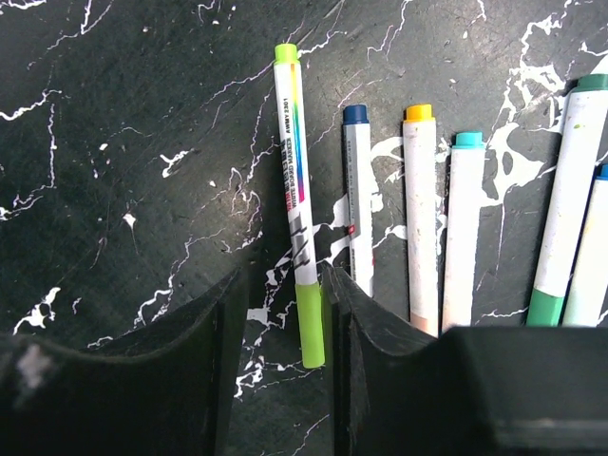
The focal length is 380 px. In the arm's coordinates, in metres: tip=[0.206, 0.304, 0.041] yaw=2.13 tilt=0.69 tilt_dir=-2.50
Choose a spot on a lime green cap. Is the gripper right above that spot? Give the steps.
Lime green cap: at (307, 294)
Spot straight below the gripper: (288, 260)
Error right in the picture ≈ 0.009 m
Error up in the picture ≈ -0.014 m
Picture right, in the arm's axes = (cos(yaw), sin(yaw)) = (cos(2.13), sin(2.13)) = (-0.531, 0.848)
Picture up, in the arm's axes = (-sin(yaw), cos(yaw)) = (-0.848, -0.531)
Move = error right × picture right + error up × picture up = 0.009 × (-0.531, 0.848) + (-0.014) × (-0.848, -0.531) = (0.007, 0.015) m
New position = tip + move = (0.206, 0.304) + (0.007, 0.015) = (0.213, 0.319) m
Length of the move = √(0.007² + 0.015²) = 0.017 m
Lined up (within 0.02 m)? 0.017 < 0.02, so yes
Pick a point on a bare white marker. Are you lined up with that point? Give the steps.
Bare white marker: at (467, 151)
Spot straight below the gripper: (288, 260)
Error right in the picture ≈ 0.074 m
Error up in the picture ≈ 0.048 m
Picture right, in the arm's axes = (cos(yaw), sin(yaw)) = (cos(2.13), sin(2.13)) = (-0.531, 0.848)
Picture up, in the arm's axes = (-sin(yaw), cos(yaw)) = (-0.848, -0.531)
Move = error right × picture right + error up × picture up = 0.074 × (-0.531, 0.848) + 0.048 × (-0.848, -0.531) = (-0.080, 0.037) m
New position = tip + move = (0.206, 0.304) + (-0.080, 0.037) = (0.126, 0.341) m
Length of the move = √((-0.080)² + 0.037²) = 0.088 m
Lined up (within 0.02 m)? 0.088 ≥ 0.02, so no
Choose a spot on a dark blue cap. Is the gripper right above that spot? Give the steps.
Dark blue cap: at (355, 113)
Spot straight below the gripper: (288, 260)
Error right in the picture ≈ 0.028 m
Error up in the picture ≈ 0.063 m
Picture right, in the arm's axes = (cos(yaw), sin(yaw)) = (cos(2.13), sin(2.13)) = (-0.531, 0.848)
Picture up, in the arm's axes = (-sin(yaw), cos(yaw)) = (-0.848, -0.531)
Move = error right × picture right + error up × picture up = 0.028 × (-0.531, 0.848) + 0.063 × (-0.848, -0.531) = (-0.068, -0.010) m
New position = tip + move = (0.206, 0.304) + (-0.068, -0.010) = (0.138, 0.294) m
Length of the move = √((-0.068)² + (-0.010)²) = 0.069 m
Lined up (within 0.02 m)? 0.069 ≥ 0.02, so no
